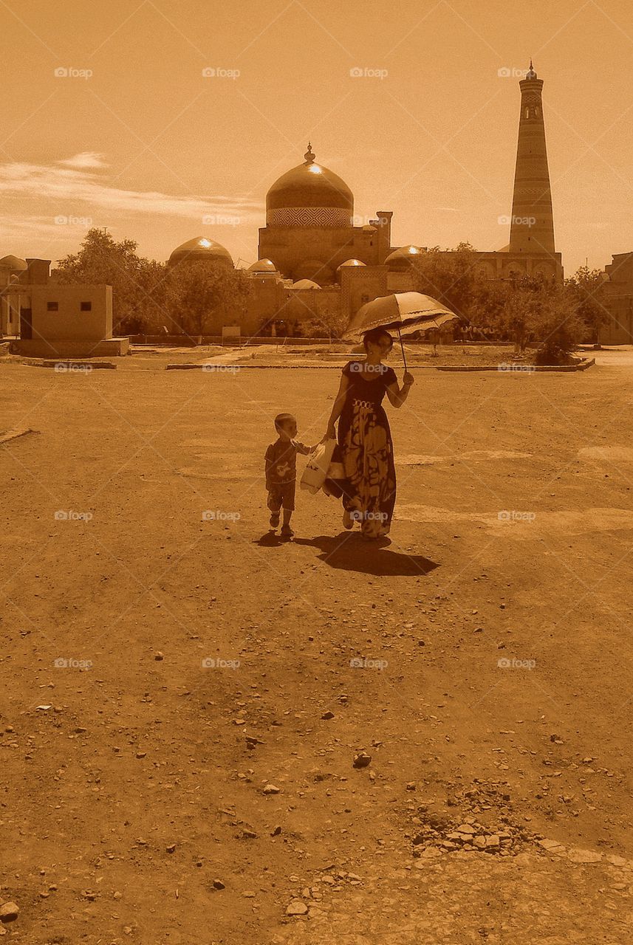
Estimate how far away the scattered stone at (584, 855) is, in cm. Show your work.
Opposite edges: (567, 854), (602, 857)
Real size ≈ 12.1 cm
Apparent size = √((602 − 567)² + (857 − 854)²) = 35 px
Focal length ≈ 960 px
Depth = focal length × real size / apparent size = 960 × 12.1 / 35 = 331.9 cm
